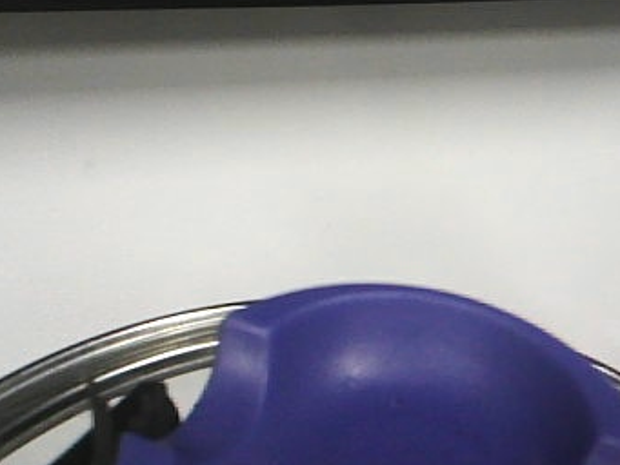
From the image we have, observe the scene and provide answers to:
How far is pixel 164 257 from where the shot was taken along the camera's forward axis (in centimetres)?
40.3

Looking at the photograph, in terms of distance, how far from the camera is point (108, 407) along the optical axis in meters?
0.101

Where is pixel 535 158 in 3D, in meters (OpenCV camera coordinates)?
(0.108, -0.035, 0.421)

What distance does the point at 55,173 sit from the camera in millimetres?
379

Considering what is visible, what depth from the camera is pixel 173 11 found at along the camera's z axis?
1.197 ft

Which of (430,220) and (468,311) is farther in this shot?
(430,220)

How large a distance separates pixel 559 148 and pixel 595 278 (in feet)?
0.254

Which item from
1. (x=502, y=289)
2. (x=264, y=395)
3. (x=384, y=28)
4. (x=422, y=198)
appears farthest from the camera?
(x=502, y=289)

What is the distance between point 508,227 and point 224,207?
0.455 feet

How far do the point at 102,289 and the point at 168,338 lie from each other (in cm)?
24.2

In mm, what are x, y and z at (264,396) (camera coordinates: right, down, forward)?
(-5, 19, 108)

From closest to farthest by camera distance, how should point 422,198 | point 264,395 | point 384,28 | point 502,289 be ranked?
point 264,395 → point 384,28 → point 422,198 → point 502,289

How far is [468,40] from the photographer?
0.393 meters

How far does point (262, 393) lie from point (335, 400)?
0.033 feet

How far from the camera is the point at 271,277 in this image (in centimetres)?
41.8

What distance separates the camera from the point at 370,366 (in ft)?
0.381

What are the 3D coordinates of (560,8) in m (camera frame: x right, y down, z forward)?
(0.114, -0.102, 0.396)

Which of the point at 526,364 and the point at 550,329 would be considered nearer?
the point at 526,364

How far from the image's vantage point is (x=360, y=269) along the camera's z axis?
0.426 m

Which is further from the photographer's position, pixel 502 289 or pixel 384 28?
pixel 502 289

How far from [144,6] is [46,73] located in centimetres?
7.3

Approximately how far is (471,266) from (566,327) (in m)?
0.069

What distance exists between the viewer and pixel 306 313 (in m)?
0.115
